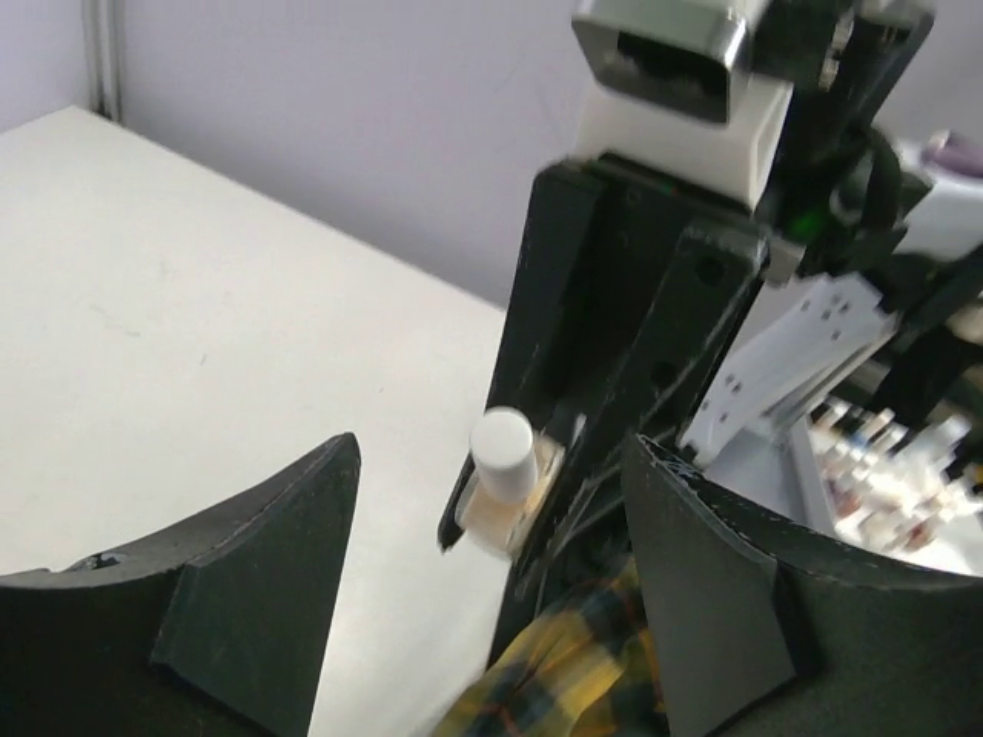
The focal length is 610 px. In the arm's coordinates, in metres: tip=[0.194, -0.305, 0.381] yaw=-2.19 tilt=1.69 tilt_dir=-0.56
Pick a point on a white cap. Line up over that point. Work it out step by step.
White cap: at (501, 444)
Going straight down, the gripper lands at: (487, 447)
Offset right in the picture ≈ 0.003 m
Offset up in the picture ≈ 0.000 m
Picture right, in the arm's axes = (cos(yaw), sin(yaw)) = (cos(-2.19), sin(-2.19)) = (-0.580, -0.814)
Picture up, in the arm's axes = (-sin(yaw), cos(yaw)) = (0.814, -0.580)
Move = offset right · picture right + offset up · picture up = 0.003 · (-0.580, -0.814) + 0.000 · (0.814, -0.580) = (-0.002, -0.002) m
Target = tip + move = (0.194, -0.305) + (-0.002, -0.002) = (0.192, -0.307) m
Length of the move = √((-0.002)² + (-0.002)²) = 0.003 m
Lined up to begin with (within 0.02 m)? 0.003 < 0.02, so yes
